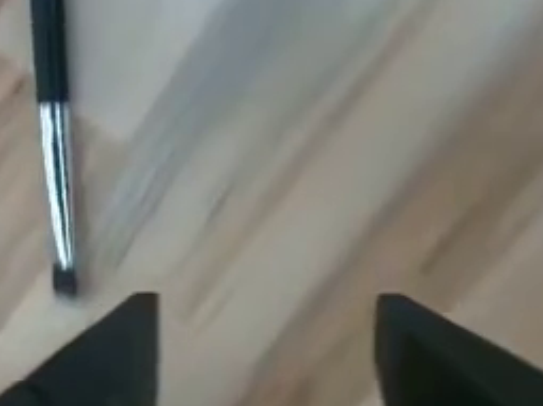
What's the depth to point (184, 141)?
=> 16.4 centimeters.
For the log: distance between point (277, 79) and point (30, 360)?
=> 10.0 centimeters.
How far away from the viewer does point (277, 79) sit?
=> 15.9 centimeters.
